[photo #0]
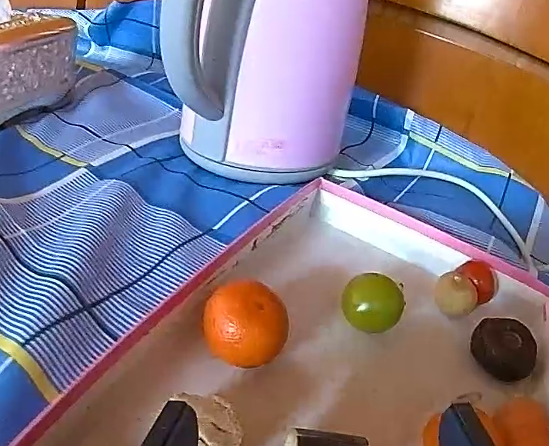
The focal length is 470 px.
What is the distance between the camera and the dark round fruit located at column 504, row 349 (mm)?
231
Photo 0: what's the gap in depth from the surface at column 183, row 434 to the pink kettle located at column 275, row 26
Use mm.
215
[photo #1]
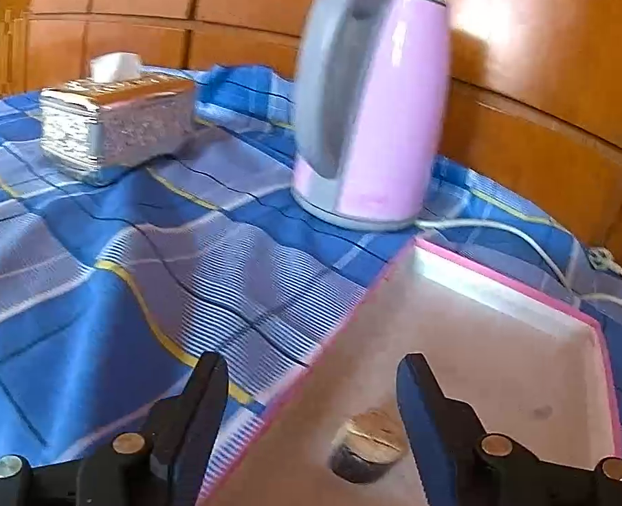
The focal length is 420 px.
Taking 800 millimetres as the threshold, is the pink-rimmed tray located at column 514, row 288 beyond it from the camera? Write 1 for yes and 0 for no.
0
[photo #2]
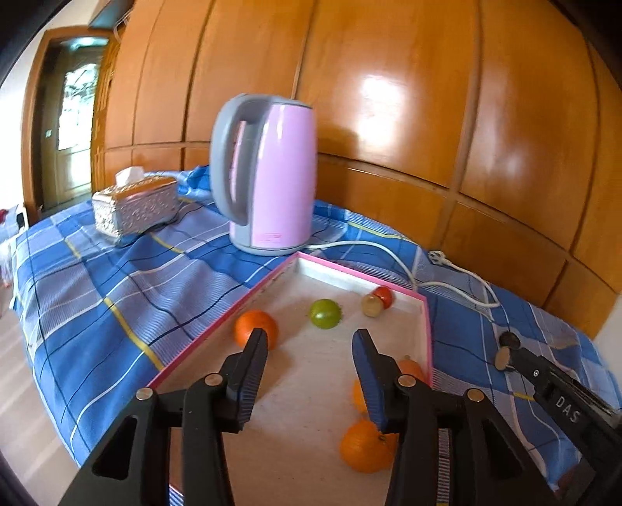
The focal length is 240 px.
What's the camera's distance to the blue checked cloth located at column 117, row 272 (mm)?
258
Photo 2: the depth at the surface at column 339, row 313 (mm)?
237
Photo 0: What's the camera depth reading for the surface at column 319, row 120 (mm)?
362
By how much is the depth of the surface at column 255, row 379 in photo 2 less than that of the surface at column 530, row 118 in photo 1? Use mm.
397
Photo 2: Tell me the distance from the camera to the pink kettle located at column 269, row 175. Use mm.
306
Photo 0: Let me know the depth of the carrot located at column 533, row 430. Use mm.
169
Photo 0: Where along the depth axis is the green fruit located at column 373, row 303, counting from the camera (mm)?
232
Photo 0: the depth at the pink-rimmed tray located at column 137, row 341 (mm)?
177
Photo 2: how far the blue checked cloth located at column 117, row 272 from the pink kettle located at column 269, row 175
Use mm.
258
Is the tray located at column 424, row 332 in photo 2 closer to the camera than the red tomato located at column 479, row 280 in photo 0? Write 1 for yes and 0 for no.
1
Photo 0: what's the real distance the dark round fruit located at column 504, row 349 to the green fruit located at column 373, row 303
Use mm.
81
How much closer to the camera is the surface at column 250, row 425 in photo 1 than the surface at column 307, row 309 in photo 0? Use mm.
57
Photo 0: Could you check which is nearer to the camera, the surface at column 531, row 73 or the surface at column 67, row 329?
surface at column 67, row 329
